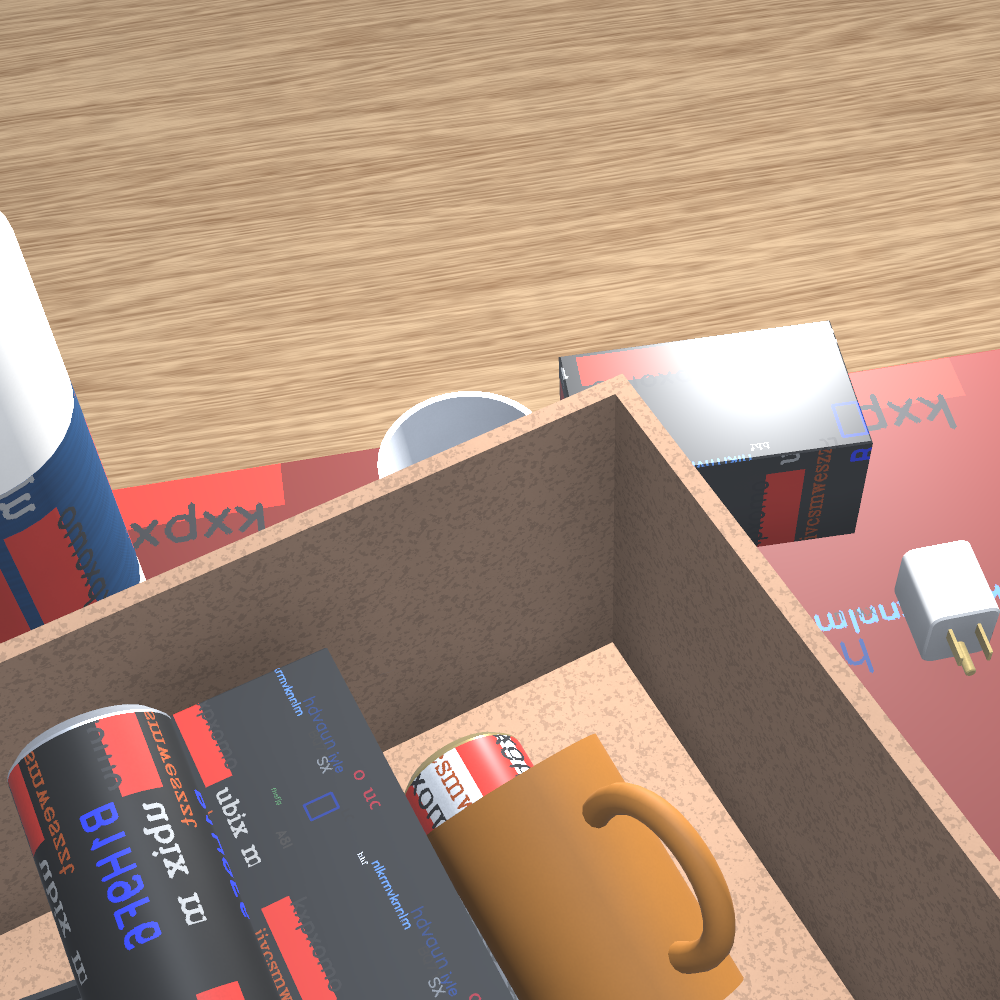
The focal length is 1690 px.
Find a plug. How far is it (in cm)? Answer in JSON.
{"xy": [947, 603], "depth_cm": 70.7}
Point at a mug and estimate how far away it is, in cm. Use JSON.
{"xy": [591, 886], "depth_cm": 53.0}
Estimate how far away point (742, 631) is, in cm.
58.8
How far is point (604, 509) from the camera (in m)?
0.659
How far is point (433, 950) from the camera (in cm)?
52.7
